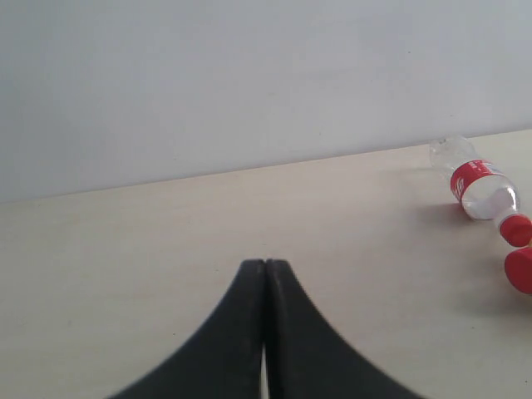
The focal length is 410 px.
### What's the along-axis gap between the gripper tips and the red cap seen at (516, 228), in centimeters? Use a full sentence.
Depth-wise, along the approach, the red cap seen at (516, 228) lies in front of the fingers by 25.8 centimeters.

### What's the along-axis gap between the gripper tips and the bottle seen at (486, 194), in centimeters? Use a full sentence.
Depth-wise, along the approach, the bottle seen at (486, 194) lies in front of the fingers by 34.1 centimeters.

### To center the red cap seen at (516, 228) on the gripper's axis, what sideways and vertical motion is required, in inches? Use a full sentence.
The in-plane displacement from the gripper axis to the red cap seen at (516, 228) amounts to 9.5 inches to the right and 4.4 inches down.

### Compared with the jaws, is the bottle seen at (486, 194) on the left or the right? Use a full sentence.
Measured against the claw, the bottle seen at (486, 194) lies right.

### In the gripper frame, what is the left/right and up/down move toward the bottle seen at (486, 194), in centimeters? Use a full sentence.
To line the gripper up with the bottle seen at (486, 194) in its own frame, it should move 25.5 centimeters to the right and 11.1 centimeters down.

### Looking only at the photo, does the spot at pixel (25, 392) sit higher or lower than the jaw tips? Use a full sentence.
The spot at pixel (25, 392) is lower in the photo.

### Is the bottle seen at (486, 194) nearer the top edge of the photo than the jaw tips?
Yes.

